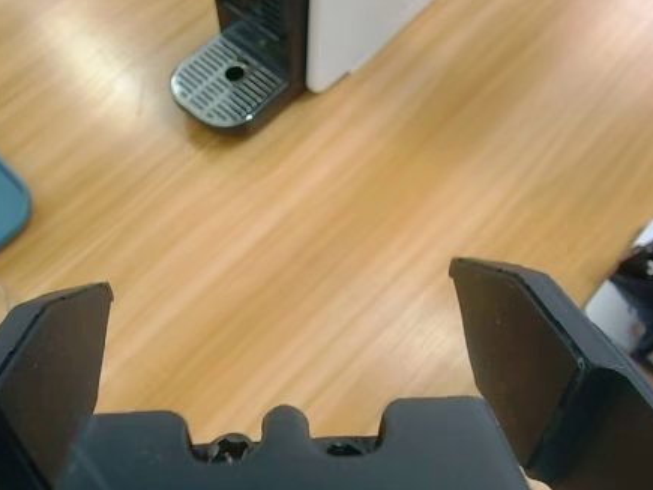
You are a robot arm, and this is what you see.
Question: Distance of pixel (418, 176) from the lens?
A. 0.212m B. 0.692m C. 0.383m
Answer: C. 0.383m

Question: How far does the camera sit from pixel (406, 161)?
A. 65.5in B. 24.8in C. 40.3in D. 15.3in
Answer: D. 15.3in

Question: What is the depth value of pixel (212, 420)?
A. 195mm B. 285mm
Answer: B. 285mm

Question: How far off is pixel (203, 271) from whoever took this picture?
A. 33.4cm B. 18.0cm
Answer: A. 33.4cm

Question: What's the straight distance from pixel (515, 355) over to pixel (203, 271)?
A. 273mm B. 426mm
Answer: A. 273mm

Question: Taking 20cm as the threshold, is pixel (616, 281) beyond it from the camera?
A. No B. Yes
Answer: B. Yes

